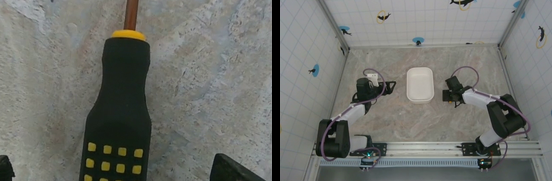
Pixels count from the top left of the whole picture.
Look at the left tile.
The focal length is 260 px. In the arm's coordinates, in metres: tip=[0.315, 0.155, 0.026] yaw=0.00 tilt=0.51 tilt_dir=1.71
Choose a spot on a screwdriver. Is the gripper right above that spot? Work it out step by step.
Screwdriver: at (117, 134)
Going straight down, the gripper lands at: (112, 169)
Offset right in the image ~ 0.003 m
Offset up in the image ~ 0.014 m
Image right, in the arm's axes = (cos(yaw), sin(yaw)) = (cos(0.00), sin(0.00)) = (1.000, 0.000)
Image up, in the arm's axes = (-sin(yaw), cos(yaw)) = (0.000, 1.000)
Move = offset right * image right + offset up * image up = 0.003 * (1.000, 0.000) + 0.014 * (0.000, 1.000) = (0.003, 0.014) m
Target = tip + move = (0.315, 0.155) + (0.003, 0.014) = (0.318, 0.169) m
Length of the move = sqrt(0.003**2 + 0.014**2) = 0.014 m
Lined up (within 0.02 m)? 0.014 < 0.02, so yes
